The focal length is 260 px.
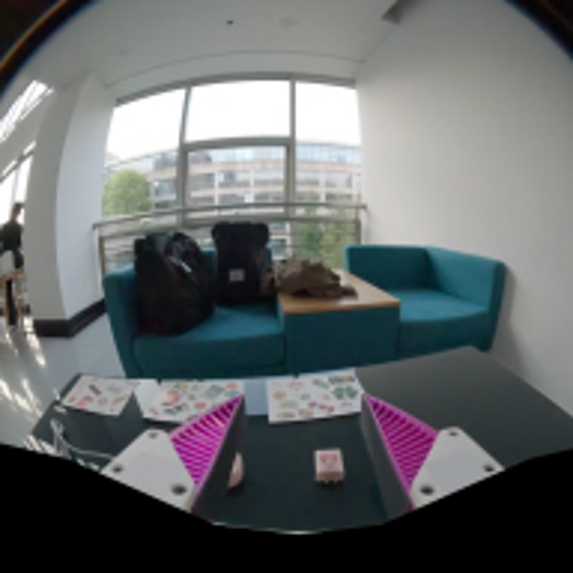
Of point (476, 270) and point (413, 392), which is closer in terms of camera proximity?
point (413, 392)

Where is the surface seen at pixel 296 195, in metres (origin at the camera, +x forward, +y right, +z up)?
(2.914, 0.113, 1.061)

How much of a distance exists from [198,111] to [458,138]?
9.384 feet

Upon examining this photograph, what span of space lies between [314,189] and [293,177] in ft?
0.926

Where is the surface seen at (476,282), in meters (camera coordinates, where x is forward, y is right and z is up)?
(1.131, 1.013, 0.036)

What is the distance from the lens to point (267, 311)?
3.818 feet

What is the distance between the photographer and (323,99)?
104.15 inches

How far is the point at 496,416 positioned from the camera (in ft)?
1.131

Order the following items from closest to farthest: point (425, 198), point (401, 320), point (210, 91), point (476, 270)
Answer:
point (401, 320)
point (476, 270)
point (425, 198)
point (210, 91)

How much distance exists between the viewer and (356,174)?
113.93 inches

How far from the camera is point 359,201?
2.967 meters

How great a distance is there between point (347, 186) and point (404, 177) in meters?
1.077

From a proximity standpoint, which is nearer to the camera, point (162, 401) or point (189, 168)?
point (162, 401)

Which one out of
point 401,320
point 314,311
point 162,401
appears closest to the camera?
point 162,401

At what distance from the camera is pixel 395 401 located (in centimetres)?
47.0

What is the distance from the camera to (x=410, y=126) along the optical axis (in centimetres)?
166.5

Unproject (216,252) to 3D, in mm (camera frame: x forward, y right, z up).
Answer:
(1314, -363, 179)

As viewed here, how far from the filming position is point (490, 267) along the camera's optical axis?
3.321ft

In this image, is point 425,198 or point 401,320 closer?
point 401,320

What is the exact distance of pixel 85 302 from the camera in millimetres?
2305

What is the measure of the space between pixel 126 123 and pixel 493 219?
13.083 feet

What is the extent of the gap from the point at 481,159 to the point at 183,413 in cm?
172.1

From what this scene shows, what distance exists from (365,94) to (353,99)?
37.8 centimetres
